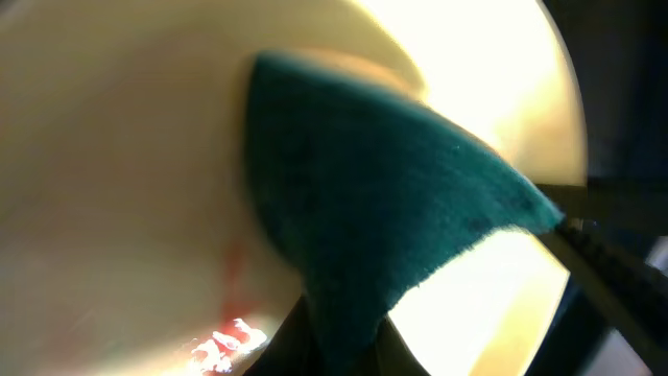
Compute the depth of the spot at (544, 232) in camera coordinates. Round it. Tell me briefly. -> Close to 13 cm.
Give the depth of the yellow plate seen at (126, 157) relative to the camera. Round it. Tell me briefly. -> It's 9 cm away.
From the camera's viewpoint, is the spot at (537, 204) closer in than the spot at (156, 304)? -> Nope.
depth from camera for the spot at (106, 281)
Round it. Tell me briefly. -> The spot at (106, 281) sits about 9 cm away.
how far away is the yellow plate seen at (126, 157) from the spot at (467, 60)
Round it. Tell me briefly. -> It comes to 12 cm.
Estimate how far from the lens the spot at (217, 193) is. Round it. Tell me briefly. -> It's about 11 cm away.
Along the viewing direction, how far away is the spot at (310, 203)? Round it. Tell me briefly. -> Roughly 11 cm.
